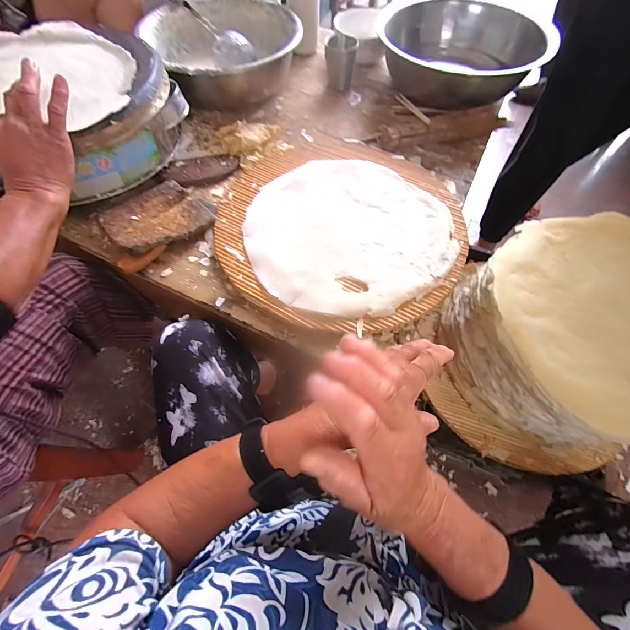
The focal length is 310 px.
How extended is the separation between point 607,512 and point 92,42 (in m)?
1.090

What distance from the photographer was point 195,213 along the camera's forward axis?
21.41 inches

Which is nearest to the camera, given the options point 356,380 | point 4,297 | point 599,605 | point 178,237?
point 356,380

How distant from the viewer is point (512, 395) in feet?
1.572

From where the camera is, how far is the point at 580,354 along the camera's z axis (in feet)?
1.373

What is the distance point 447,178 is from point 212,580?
27.14 inches

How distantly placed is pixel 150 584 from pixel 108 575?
0.121 ft

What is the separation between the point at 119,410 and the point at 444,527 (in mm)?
895

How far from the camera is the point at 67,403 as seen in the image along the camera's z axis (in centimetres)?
86.5

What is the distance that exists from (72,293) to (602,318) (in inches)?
31.19

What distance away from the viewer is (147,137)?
0.548 metres

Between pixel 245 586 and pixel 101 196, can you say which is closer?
pixel 245 586

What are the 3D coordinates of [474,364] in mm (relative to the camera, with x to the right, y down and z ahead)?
(268, 83, 526)

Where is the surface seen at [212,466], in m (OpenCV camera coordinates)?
(-0.091, 0.134, 0.277)

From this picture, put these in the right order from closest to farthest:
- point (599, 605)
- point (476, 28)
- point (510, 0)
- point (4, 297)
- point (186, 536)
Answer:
point (186, 536), point (4, 297), point (599, 605), point (476, 28), point (510, 0)

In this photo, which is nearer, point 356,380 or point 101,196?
point 356,380

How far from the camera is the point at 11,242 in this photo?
12.41 inches

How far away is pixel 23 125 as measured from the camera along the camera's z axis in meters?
0.349

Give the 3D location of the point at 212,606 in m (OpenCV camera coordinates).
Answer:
(-0.067, 0.191, 0.205)

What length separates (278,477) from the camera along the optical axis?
0.272 metres

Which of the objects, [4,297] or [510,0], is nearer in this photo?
[4,297]

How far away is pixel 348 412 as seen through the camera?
0.192m

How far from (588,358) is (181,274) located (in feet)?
1.964
